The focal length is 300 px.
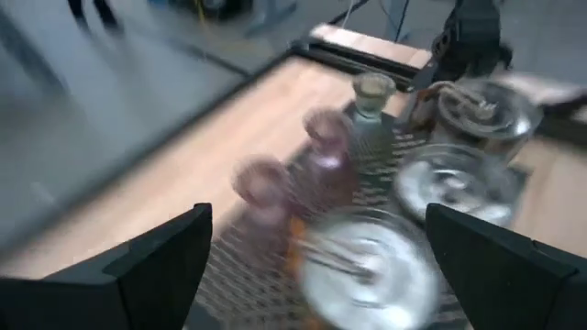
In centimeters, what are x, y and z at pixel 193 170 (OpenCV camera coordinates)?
(-17.8, 0.4, 51.4)

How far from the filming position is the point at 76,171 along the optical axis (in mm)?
1671

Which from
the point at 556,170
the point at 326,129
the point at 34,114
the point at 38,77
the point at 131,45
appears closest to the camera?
the point at 326,129

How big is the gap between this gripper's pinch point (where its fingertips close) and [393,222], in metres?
0.107

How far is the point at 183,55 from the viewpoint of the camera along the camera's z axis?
2.491m

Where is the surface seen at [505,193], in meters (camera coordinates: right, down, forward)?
(0.141, 0.017, 0.197)

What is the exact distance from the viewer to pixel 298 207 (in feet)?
0.855

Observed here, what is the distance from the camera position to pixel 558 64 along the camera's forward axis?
219.5 cm

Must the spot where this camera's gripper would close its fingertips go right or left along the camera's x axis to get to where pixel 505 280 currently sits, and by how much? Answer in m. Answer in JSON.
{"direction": "right", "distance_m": 0.041}

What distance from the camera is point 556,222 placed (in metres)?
0.427

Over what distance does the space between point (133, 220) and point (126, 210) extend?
2.6 cm

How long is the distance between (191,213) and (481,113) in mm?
245

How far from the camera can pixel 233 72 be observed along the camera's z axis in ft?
7.516

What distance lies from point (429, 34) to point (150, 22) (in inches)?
103.50

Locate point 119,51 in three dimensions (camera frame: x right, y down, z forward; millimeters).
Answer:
(-1527, -1006, 2551)

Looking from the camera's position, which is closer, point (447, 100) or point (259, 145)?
point (447, 100)

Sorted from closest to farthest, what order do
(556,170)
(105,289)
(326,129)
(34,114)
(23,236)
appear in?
(105,289), (326,129), (23,236), (556,170), (34,114)

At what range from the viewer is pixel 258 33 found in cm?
270.6

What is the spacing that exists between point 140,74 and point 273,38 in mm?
1147

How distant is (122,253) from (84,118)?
7.826ft

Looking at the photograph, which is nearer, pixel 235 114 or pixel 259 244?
pixel 259 244

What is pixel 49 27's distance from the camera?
2869mm

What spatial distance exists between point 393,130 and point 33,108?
8.750 feet

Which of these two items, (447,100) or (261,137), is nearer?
(447,100)

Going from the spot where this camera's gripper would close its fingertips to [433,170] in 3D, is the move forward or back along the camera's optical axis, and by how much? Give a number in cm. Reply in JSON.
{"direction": "forward", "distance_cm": 10.7}

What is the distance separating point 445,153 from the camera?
221 millimetres

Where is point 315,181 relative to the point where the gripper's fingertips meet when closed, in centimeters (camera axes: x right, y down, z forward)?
(0.8, -0.6, 16.0)
